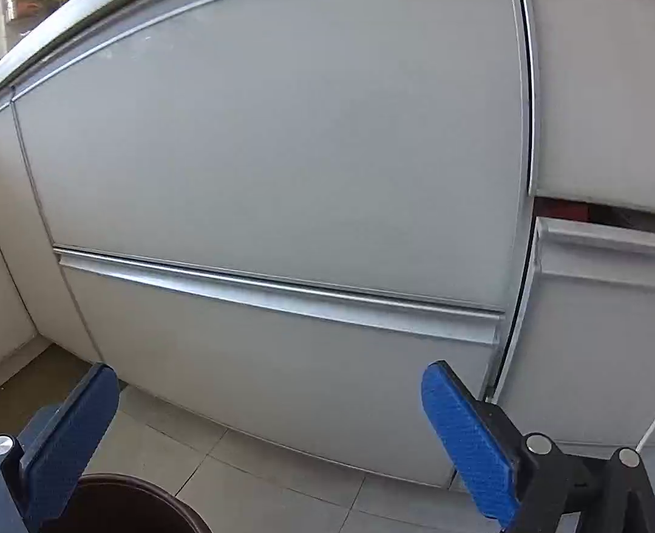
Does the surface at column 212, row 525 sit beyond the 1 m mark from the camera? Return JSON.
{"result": false}
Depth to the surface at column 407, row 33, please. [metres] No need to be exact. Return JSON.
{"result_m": 0.24}
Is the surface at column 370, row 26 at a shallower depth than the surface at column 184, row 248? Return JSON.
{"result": true}
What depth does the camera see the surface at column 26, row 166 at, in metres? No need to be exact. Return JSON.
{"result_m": 0.50}
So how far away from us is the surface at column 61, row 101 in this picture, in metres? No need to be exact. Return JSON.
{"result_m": 0.39}
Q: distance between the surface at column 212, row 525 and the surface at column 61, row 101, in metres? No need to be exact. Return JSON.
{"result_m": 0.72}
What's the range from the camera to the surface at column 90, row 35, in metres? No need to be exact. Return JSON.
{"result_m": 0.32}
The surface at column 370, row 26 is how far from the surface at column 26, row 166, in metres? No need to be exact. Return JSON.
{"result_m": 0.63}
